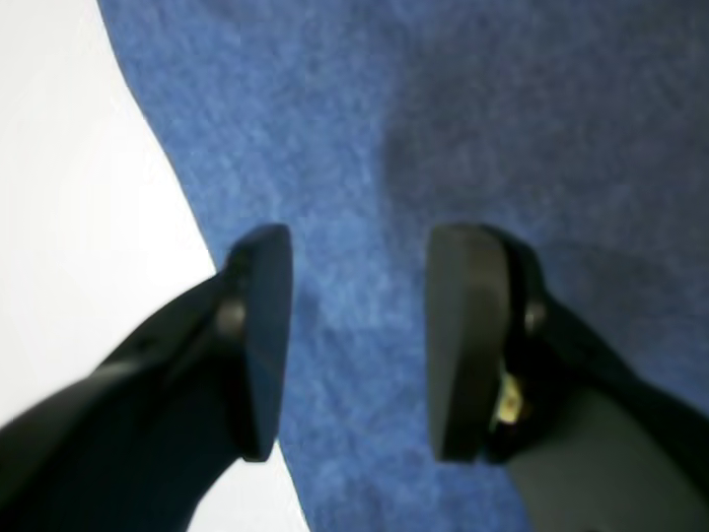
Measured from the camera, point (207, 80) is 164 mm away.
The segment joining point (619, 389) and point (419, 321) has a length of 96 mm.
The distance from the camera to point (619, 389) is 71 mm.
